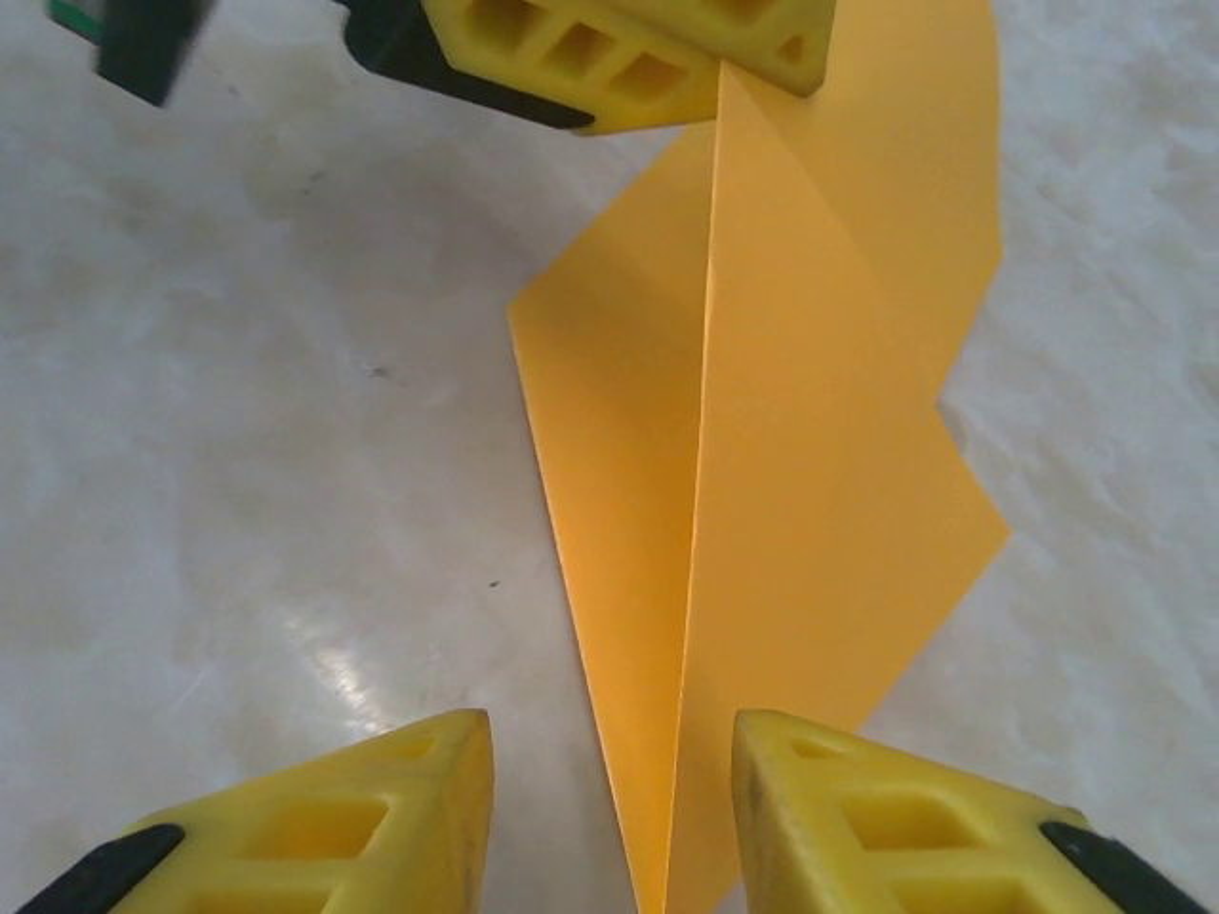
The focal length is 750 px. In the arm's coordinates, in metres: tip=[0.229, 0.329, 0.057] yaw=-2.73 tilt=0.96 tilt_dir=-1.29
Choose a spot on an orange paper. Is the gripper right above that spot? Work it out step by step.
Orange paper: at (785, 313)
Going straight down, the gripper lands at: (564, 787)
Error right in the picture: about 0.025 m
Error up in the picture: about 0.061 m
Picture right, in the arm's axes = (cos(yaw), sin(yaw)) = (cos(-2.73), sin(-2.73)) = (-0.916, -0.400)
Picture up, in the arm's axes = (-sin(yaw), cos(yaw)) = (0.400, -0.916)
Move = error right * picture right + error up * picture up = 0.025 * (-0.916, -0.400) + 0.061 * (0.400, -0.916) = (0.001, -0.066) m
Goal = tip + move = (0.229, 0.329) + (0.001, -0.066) = (0.230, 0.263) m
Length of the move = sqrt(0.001^2 + (-0.066)^2) = 0.066 m
Lined up (within 0.02 m)? 0.066 >= 0.02, so no
